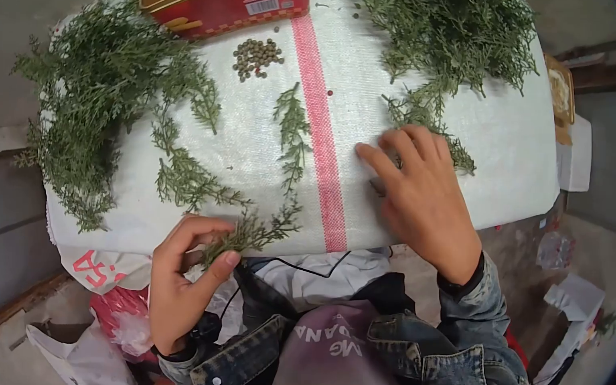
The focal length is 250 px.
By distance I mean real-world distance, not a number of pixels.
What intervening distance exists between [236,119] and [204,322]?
0.848ft

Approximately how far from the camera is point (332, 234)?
0.33 metres

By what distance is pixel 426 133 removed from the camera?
0.23m

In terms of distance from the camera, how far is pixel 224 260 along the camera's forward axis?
0.21 meters

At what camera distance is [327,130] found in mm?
305

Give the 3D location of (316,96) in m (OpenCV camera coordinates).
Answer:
(0.013, -0.121, 0.296)

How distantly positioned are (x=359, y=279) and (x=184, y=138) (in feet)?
1.23

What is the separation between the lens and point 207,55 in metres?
0.28

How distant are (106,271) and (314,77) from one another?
35.22 inches

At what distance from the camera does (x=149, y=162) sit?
0.985ft

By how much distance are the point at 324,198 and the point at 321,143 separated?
0.07 m

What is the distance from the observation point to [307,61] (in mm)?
287

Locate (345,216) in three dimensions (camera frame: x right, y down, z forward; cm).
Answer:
(5.0, 3.1, 32.3)

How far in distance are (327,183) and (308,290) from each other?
0.673ft

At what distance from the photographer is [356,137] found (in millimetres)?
306

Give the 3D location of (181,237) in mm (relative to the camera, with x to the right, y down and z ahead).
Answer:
(-115, 43, 203)

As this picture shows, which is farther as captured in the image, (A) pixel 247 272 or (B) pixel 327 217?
(A) pixel 247 272

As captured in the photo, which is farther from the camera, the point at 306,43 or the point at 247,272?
the point at 247,272

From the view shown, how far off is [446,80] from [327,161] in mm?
193

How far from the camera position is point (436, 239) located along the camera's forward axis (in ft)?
0.68
